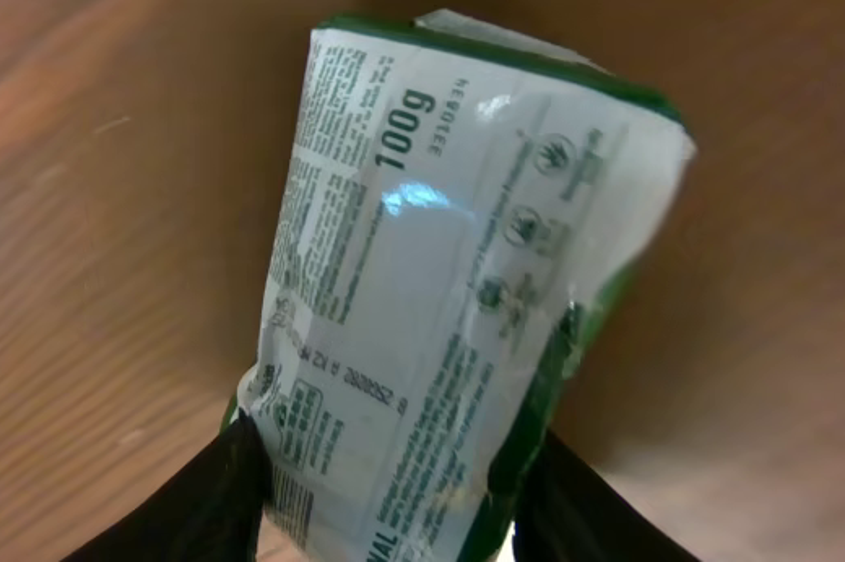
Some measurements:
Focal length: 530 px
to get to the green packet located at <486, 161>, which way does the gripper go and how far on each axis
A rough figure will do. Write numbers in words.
one centimetre to the right, then six centimetres up, then one centimetre back

